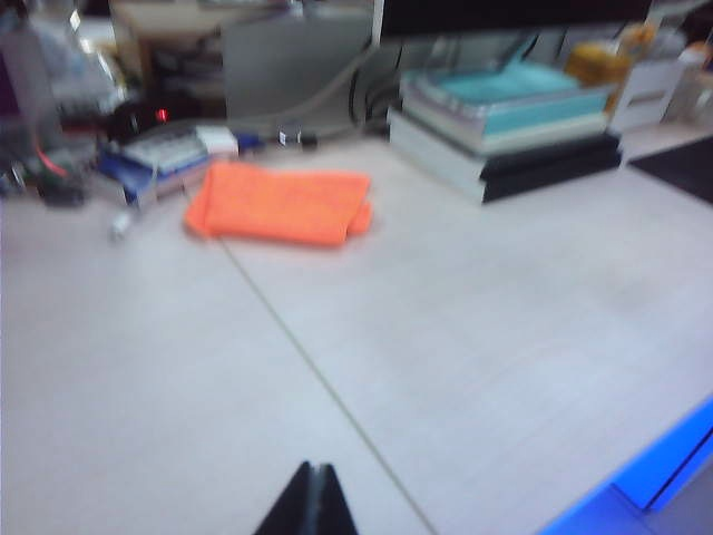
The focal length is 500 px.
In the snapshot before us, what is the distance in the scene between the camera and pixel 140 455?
33.1cm

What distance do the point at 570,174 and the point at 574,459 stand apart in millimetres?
483

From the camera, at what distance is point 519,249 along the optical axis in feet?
1.90

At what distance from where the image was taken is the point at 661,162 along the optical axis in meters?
0.82

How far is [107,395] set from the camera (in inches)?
14.39

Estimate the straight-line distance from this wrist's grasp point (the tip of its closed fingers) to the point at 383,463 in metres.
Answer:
0.27

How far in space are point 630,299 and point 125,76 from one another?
2.243ft

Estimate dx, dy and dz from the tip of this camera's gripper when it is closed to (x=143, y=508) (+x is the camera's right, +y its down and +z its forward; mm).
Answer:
(-124, 106, 209)

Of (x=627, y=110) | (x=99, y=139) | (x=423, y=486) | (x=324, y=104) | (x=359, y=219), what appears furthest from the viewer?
(x=627, y=110)

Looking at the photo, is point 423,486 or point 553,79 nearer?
point 423,486

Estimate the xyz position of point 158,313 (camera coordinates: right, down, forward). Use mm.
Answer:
(-178, 39, 436)

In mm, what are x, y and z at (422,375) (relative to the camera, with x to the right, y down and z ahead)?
(46, 86, 411)

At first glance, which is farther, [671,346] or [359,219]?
[359,219]

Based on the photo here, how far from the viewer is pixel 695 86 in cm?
95.7

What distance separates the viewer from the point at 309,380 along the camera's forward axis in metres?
0.40

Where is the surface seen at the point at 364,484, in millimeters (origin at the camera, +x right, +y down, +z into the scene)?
(-1, 141, 331)

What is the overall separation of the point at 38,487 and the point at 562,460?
0.34 m

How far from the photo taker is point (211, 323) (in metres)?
0.43

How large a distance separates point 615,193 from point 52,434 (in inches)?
28.07

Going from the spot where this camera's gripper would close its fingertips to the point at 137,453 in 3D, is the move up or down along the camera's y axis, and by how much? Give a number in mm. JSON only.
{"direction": "down", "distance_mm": 83}

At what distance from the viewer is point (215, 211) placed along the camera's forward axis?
0.54 metres

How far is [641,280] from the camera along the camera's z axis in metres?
0.55

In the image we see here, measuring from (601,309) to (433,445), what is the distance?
0.25 meters

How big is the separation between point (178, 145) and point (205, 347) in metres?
0.34

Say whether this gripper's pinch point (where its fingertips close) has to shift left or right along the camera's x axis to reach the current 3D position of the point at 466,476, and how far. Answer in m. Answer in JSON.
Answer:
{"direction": "right", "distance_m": 0.077}

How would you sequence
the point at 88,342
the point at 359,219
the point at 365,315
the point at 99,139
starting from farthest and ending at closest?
the point at 99,139
the point at 359,219
the point at 365,315
the point at 88,342

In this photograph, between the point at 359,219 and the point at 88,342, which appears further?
the point at 359,219
